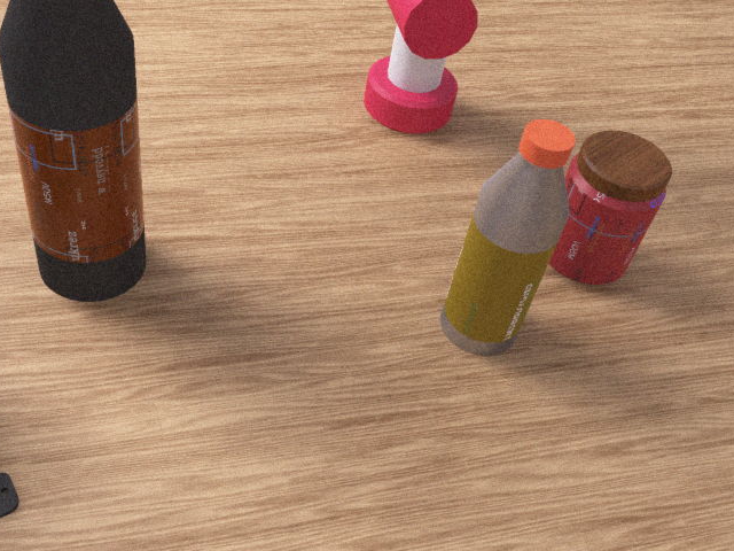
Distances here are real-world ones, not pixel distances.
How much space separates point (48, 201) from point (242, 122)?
261 millimetres

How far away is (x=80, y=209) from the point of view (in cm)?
53.6

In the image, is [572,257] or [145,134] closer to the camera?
[572,257]

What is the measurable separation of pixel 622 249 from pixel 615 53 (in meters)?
0.361

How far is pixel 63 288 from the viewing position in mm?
591

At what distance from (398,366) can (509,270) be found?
0.106m

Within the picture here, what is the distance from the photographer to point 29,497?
49.5cm

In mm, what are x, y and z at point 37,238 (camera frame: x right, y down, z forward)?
(-221, -25, 570)

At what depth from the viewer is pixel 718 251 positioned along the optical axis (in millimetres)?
734

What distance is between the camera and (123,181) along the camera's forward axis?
0.540 metres

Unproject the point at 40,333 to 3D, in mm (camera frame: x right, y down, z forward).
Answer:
(-220, 39, 575)

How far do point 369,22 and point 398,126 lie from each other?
18.6cm

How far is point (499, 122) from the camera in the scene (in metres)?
0.816

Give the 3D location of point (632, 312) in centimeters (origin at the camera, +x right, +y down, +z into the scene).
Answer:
(20.2, 2.8, 67.1)

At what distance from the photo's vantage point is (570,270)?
2.207ft

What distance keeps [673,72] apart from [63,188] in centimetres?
66.3

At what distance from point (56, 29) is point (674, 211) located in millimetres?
536

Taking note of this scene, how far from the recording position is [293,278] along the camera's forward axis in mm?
643

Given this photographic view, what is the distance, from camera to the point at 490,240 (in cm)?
54.7
